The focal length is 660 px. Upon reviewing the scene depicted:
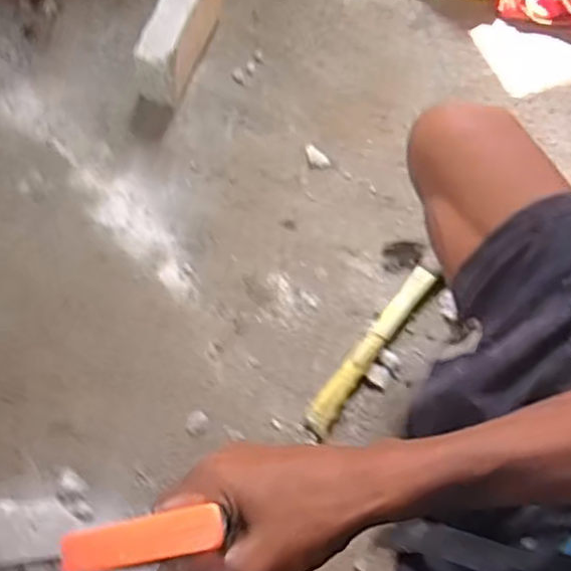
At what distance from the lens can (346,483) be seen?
0.344 meters

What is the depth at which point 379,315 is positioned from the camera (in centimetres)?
79.5

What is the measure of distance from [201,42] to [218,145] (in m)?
0.163

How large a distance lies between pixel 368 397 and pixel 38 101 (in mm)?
586

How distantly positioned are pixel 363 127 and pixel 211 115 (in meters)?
0.209

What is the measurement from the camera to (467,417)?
0.514 meters

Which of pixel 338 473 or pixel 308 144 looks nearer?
pixel 338 473

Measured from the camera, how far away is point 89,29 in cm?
93.0

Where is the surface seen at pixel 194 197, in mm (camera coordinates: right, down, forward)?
(-117, -113, 839)

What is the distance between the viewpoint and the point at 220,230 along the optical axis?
82.7 cm

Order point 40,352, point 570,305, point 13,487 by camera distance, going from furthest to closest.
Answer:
point 40,352 > point 13,487 > point 570,305

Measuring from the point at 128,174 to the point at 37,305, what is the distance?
0.203 m

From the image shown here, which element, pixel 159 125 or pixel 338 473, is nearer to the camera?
pixel 338 473

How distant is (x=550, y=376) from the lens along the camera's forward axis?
50.2 centimetres

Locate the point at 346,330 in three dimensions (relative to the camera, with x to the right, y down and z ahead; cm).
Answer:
(7.2, 5.3, 79.2)

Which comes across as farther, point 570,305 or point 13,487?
point 13,487

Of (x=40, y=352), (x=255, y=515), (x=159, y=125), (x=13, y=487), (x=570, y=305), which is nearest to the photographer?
(x=255, y=515)

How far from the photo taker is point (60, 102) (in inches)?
34.44

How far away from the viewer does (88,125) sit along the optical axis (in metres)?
0.866

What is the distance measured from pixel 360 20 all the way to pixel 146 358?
1.945 ft

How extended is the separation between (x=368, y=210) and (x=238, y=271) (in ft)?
0.621

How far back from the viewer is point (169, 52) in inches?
32.62

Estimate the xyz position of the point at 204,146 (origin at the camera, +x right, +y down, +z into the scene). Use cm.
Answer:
(-10.9, -18.7, 87.3)
